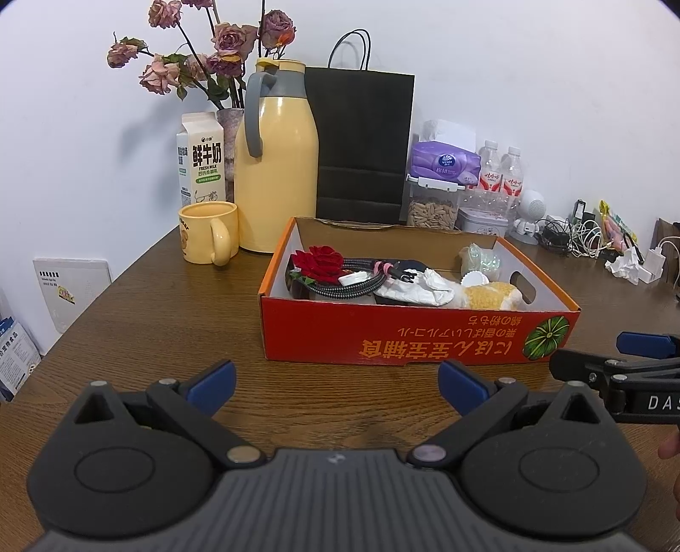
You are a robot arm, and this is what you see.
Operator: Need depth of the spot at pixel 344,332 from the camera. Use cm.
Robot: 26.6 centimetres
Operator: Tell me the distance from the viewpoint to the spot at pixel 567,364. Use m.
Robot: 0.179 metres
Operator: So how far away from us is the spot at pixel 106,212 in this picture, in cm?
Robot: 71.0 centimetres
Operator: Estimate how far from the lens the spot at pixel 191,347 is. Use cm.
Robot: 29.4 centimetres
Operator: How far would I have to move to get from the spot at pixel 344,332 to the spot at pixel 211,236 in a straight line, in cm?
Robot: 27.7 centimetres
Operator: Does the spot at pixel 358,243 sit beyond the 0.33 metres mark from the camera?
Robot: yes
